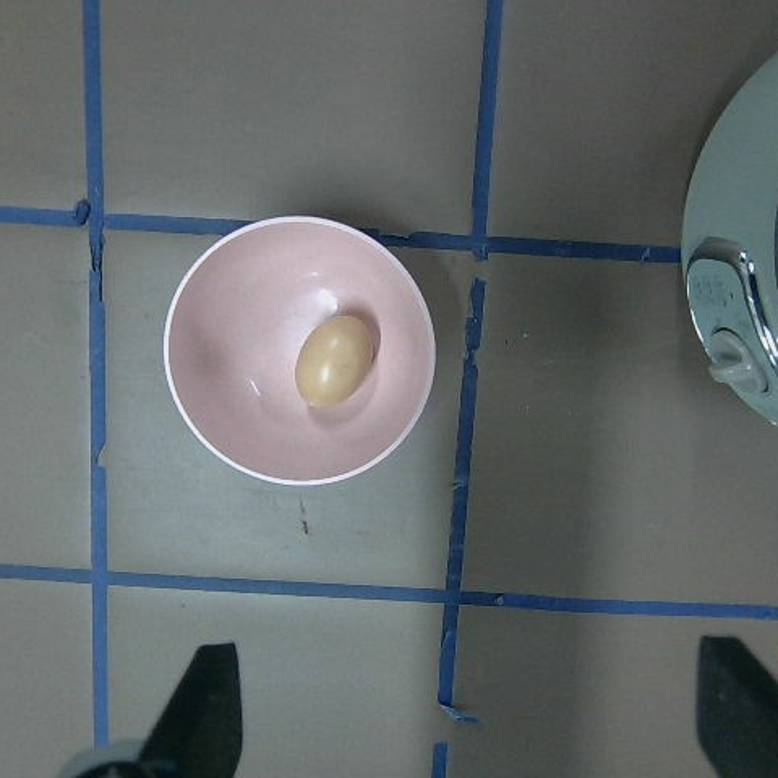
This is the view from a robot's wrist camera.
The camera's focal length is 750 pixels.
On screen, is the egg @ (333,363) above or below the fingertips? above
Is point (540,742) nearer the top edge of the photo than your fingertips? no
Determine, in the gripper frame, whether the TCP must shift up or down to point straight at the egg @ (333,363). up
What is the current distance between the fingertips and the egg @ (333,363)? 30.5 centimeters
